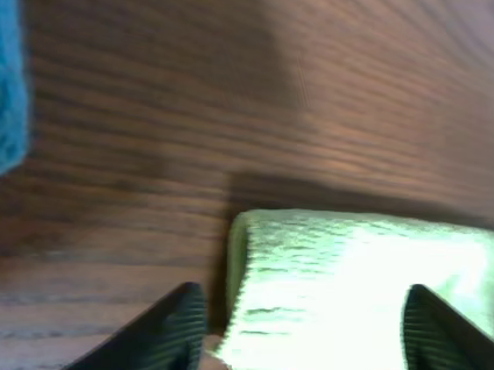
**Question:** Depth reading at the lime yellow-green soft microfibre cloth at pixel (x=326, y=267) (cm)? Digits only.
**Answer:** 14.8

**Question:** The lime yellow-green soft microfibre cloth right of the gripper? (Y/N)
**Answer:** Y

